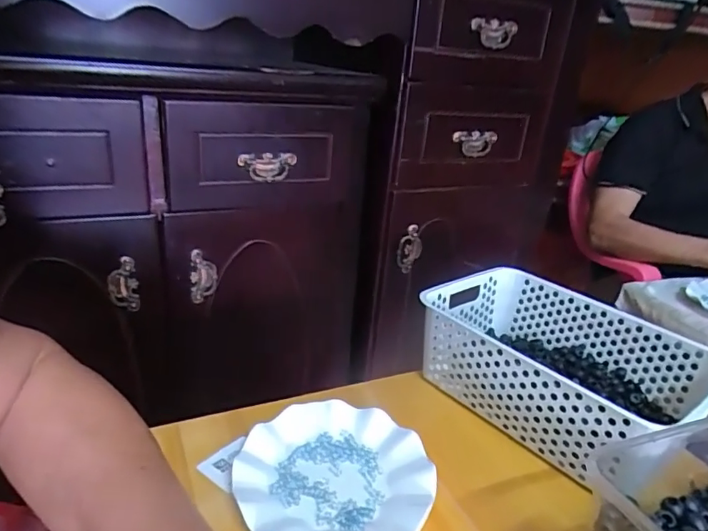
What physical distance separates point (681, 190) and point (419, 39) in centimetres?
72.6

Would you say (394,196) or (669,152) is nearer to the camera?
(394,196)

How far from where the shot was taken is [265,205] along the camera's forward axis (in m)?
0.797

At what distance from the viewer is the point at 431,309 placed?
24.26 inches

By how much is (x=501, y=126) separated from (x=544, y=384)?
51.7 centimetres

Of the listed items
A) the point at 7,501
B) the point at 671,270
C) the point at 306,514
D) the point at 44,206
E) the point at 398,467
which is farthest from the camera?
the point at 671,270

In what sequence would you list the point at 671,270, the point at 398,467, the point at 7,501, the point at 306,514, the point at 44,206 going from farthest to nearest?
the point at 671,270, the point at 7,501, the point at 44,206, the point at 398,467, the point at 306,514

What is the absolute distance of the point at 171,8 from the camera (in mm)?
599

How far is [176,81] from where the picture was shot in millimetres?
660

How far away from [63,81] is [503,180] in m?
0.681

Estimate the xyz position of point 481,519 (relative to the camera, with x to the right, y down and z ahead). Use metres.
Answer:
(0.118, 0.233, 0.466)

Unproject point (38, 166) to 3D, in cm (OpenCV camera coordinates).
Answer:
(-39.3, -12.4, 64.7)

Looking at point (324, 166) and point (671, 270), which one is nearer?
point (324, 166)

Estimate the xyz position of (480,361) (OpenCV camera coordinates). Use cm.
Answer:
(14.1, 10.6, 56.4)

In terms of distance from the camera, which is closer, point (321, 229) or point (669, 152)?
point (321, 229)

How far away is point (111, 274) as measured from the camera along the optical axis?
74.6 cm

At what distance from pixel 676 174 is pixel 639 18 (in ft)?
1.458

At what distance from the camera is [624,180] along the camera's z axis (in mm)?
1179

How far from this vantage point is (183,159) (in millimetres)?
727

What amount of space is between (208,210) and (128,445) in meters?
0.502

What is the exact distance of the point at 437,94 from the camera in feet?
2.661

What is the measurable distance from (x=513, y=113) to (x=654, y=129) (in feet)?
1.554

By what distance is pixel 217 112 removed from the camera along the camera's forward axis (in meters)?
0.711
